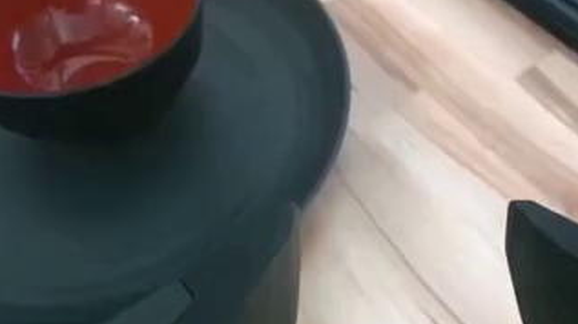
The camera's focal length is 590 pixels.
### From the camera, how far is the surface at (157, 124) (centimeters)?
30.4 centimeters

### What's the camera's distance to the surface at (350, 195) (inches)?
11.2 inches

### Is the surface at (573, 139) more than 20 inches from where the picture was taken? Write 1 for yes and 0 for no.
0

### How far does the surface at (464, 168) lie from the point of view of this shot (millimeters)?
292 millimeters

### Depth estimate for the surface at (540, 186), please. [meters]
0.284 meters

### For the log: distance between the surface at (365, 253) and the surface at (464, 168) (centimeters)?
7.0 centimeters

